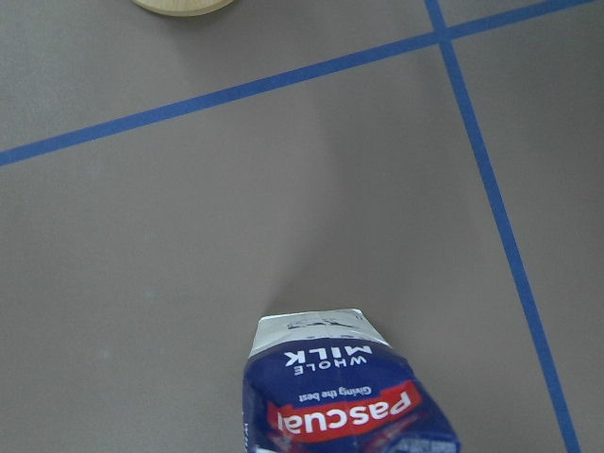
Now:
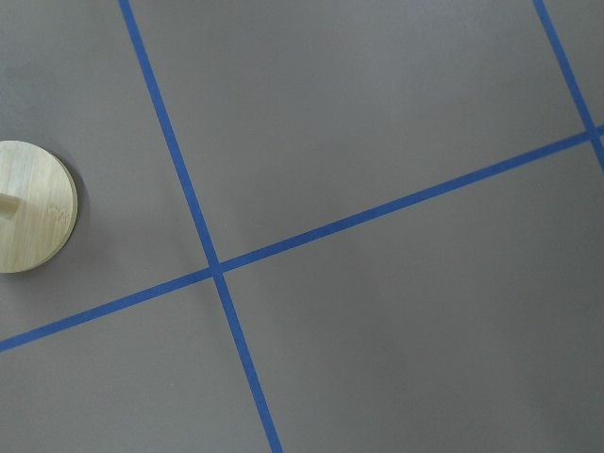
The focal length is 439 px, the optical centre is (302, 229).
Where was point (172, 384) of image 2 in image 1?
[383, 174]
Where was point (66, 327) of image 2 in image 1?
[249, 95]
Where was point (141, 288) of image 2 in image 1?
[346, 51]
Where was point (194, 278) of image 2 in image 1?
[415, 44]
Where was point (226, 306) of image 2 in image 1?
[453, 81]
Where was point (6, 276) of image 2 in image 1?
[169, 23]
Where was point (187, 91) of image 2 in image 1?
out of view
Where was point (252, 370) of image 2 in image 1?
[484, 163]
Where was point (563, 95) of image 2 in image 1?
out of view
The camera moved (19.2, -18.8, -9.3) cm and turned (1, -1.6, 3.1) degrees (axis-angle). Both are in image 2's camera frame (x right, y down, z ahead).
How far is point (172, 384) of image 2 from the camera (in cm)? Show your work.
In image 1: (383, 174)
Lens distortion: small
Without the rotation = (383, 174) rotated by (-1, 1.6, -3.1) degrees = (393, 177)
Disparity in x = 393 - 172 = 221 px
Pixels from centre = 393 - 302 = 91 px
Depth = (focal length · move right - pixels from centre · move ahead) / disparity = (439 · 19.2 - 91 · (-9.3)) / 221 = (8428.8 - (-846.3)) / 221 = 9275.1 / 221 = 42.0 cm
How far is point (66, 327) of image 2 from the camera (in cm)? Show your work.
In image 1: (249, 95)
Lens distortion: small
Without the rotation = (249, 95) rotated by (-1, 1.6, -3.1) degrees = (255, 106)
Disparity in y = 106 - 327 = -221 px
Pixels from centre = 106 - 229 = -123 px
Depth = (focal length · move down - pixels from centre · move ahead) / disparity = (439 · (-18.8) - (-123) · (-9.3)) / (-221) = (-8253.2 - 1143.9) / (-221) = -9397.1 / (-221) = 42.5 cm
